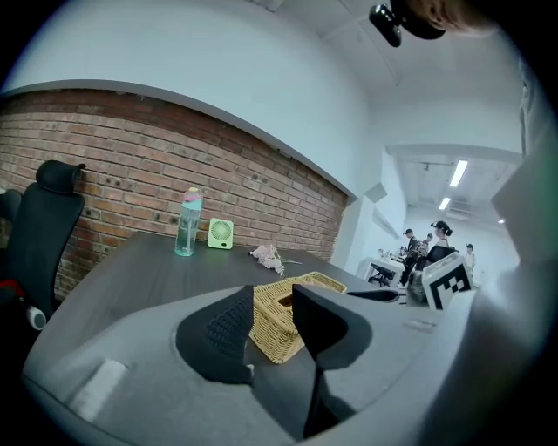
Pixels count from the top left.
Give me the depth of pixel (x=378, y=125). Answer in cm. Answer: 124.1 centimetres.
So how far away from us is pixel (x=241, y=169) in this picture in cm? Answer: 74.0 centimetres.
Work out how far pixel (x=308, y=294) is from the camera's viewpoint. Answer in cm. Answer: 9.1 centimetres.
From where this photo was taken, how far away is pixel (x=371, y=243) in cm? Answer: 214.6 centimetres.
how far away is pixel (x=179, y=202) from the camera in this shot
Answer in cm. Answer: 59.0 centimetres.
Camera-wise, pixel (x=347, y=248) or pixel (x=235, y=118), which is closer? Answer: Pixel (x=235, y=118).
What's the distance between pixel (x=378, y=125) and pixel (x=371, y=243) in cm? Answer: 196.3 centimetres.
